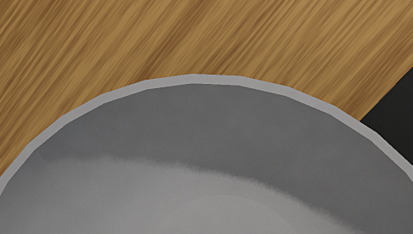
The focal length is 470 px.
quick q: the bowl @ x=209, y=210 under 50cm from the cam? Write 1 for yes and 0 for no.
1
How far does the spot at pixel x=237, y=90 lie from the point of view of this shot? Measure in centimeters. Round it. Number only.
15
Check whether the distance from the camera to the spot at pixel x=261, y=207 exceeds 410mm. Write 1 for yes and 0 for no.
0
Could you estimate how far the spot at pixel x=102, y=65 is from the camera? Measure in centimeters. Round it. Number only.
20
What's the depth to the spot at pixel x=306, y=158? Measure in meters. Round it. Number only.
0.17
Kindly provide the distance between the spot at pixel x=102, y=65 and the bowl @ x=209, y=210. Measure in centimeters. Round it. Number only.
8
